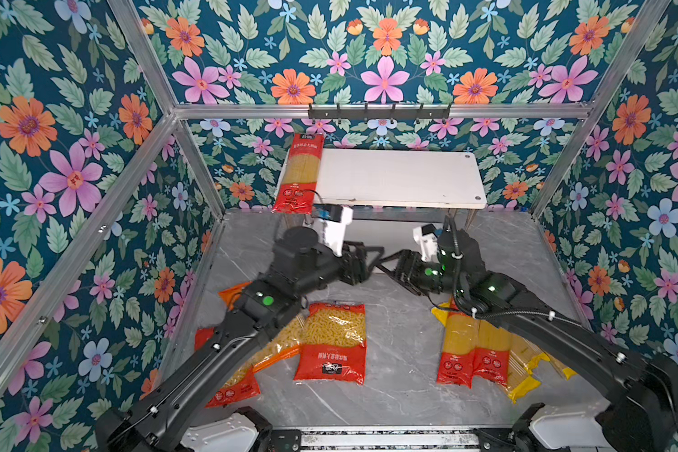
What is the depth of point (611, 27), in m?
0.792
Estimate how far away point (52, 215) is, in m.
0.613
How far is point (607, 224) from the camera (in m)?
0.925
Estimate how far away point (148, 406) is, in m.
0.406
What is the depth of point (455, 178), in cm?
81.8
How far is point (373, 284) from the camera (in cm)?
101.3
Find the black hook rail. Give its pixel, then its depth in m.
(338, 114), 0.938 m
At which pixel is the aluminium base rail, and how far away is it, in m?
(351, 446), 0.770 m
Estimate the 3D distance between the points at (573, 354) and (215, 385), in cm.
50.3
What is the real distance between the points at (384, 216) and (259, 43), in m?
0.660
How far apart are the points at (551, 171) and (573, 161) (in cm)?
7.5
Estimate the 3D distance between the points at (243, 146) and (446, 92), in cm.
63.7
